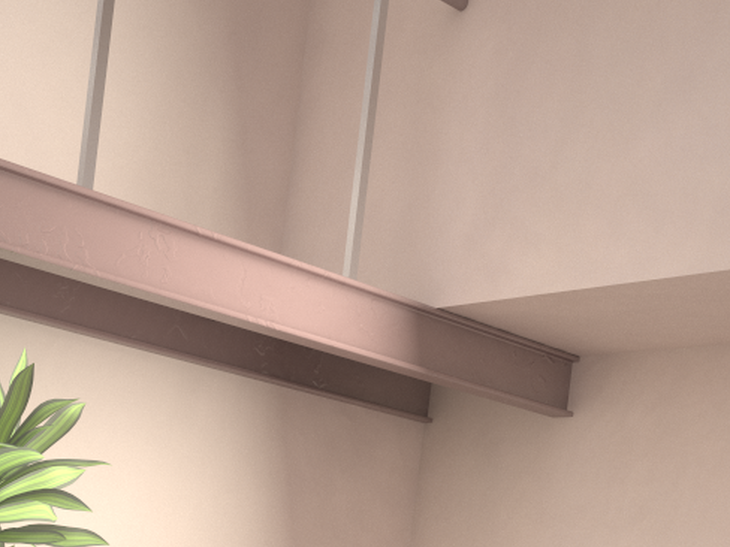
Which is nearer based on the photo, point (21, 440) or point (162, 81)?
point (21, 440)

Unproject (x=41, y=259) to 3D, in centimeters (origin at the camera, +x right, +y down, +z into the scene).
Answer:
(-77, -2, 340)

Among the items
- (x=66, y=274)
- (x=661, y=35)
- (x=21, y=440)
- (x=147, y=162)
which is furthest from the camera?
(x=147, y=162)

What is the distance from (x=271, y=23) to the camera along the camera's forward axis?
5036mm

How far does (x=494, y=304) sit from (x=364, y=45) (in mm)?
1168

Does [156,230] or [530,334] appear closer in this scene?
[156,230]

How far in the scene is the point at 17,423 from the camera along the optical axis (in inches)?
135

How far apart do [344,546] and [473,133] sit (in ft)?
5.00

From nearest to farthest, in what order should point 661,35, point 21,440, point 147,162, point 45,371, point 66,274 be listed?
point 21,440 < point 66,274 < point 661,35 < point 45,371 < point 147,162

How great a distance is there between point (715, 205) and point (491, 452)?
1.59 m

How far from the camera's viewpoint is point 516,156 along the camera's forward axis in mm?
4162

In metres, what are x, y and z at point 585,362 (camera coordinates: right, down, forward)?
(0.75, 0.30, 4.65)

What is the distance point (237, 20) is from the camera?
16.2 ft

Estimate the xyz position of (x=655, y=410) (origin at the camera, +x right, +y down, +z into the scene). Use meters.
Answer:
(0.94, 0.43, 4.37)

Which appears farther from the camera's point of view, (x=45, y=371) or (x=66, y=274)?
(x=45, y=371)

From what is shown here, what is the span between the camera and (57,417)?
11.5 ft

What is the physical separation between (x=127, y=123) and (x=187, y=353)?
0.74 metres

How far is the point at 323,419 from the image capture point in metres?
4.86

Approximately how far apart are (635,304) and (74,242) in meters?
1.54

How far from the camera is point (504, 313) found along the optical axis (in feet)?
13.8

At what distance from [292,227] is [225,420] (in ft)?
2.47

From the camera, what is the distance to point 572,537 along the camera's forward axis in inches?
176

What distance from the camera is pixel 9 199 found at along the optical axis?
134 inches
